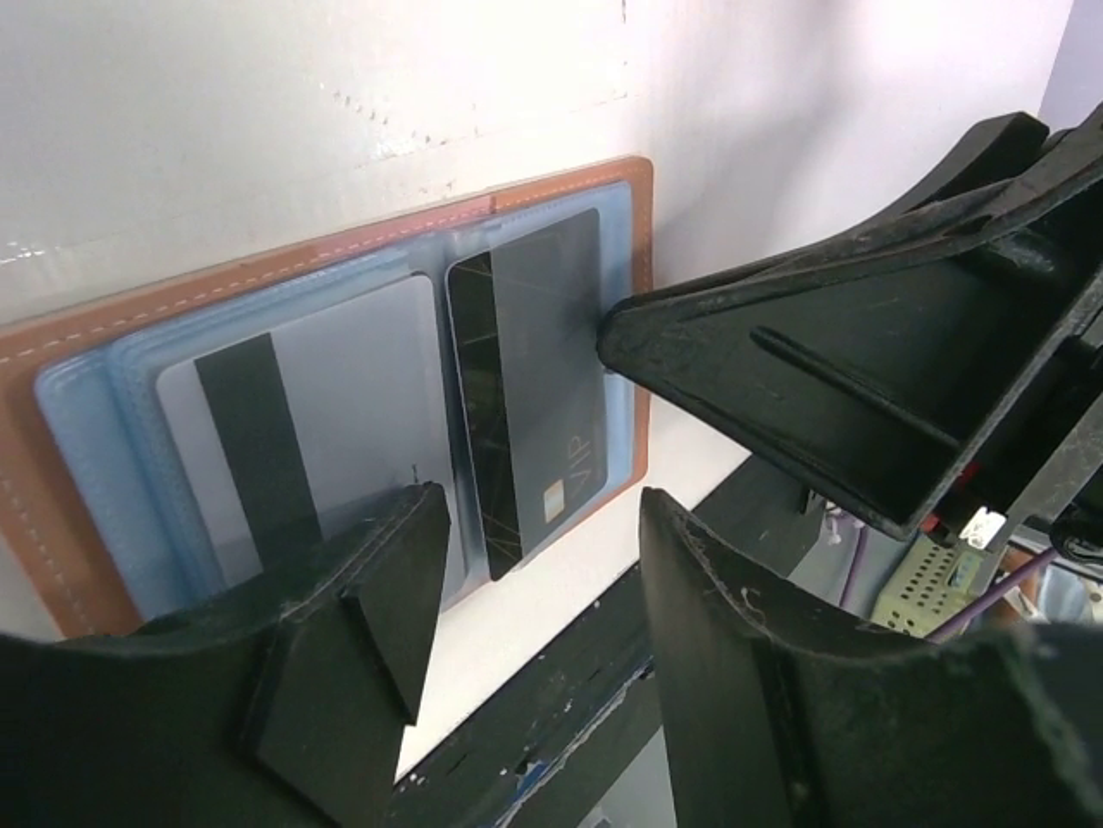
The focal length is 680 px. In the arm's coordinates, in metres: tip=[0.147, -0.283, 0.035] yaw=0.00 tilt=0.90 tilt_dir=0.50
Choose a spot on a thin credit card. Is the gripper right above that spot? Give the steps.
Thin credit card: pixel (526, 297)
Spot straight below the gripper: (472, 458)
Offset right in the image: about 0.019 m
Offset up in the image: about 0.035 m
Image right, in the arm's axes = (cos(yaw), sin(yaw)) = (cos(0.00), sin(0.00)) = (1.000, 0.000)
Image up, in the arm's axes = (-sin(yaw), cos(yaw)) = (0.000, 1.000)
Move = offset right * image right + offset up * image up = 0.019 * (1.000, 0.000) + 0.035 * (0.000, 1.000) = (0.019, 0.035) m
New position = tip + move = (0.147, -0.283) + (0.019, 0.035) = (0.166, -0.248) m
Distance to move = sqrt(0.019^2 + 0.035^2) = 0.040 m
Lined up (within 0.02 m)? 0.040 >= 0.02, so no
